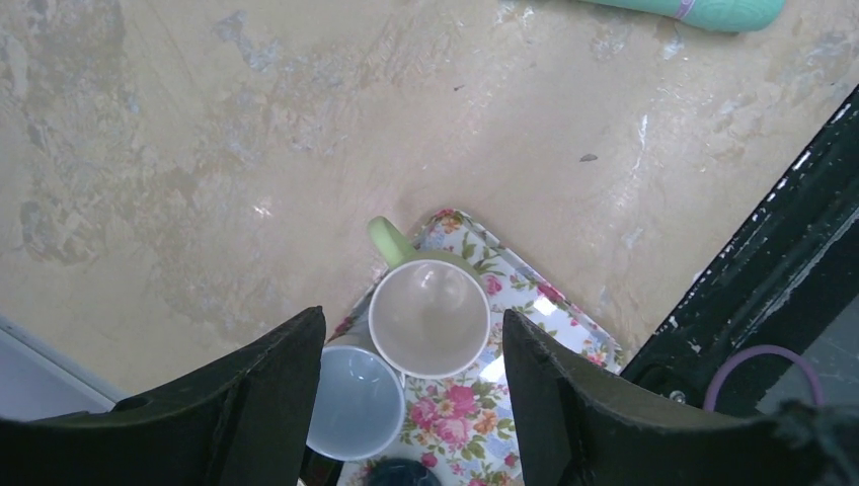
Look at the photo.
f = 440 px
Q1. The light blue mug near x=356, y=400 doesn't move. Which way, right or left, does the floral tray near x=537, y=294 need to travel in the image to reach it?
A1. left

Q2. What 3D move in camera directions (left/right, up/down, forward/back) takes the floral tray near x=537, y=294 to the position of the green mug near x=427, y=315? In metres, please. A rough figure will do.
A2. left: 0.09 meters / down: 0.01 meters / back: 0.07 meters

